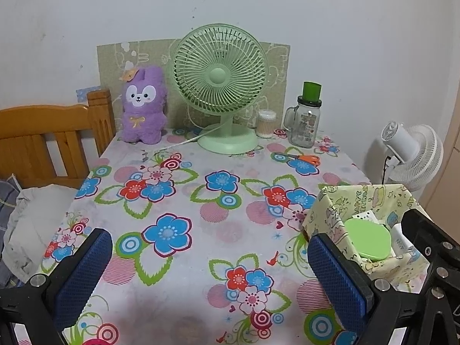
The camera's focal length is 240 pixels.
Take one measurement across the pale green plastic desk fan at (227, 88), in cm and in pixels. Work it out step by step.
Physical size ~ 19.6 cm
Edge pixels: (174, 82), (259, 93)
Size in pixels = sqrt((259 - 174)**2 + (93 - 82)**2) = 86 px
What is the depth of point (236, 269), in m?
0.322
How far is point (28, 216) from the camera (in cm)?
45.7
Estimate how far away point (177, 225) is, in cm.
39.9
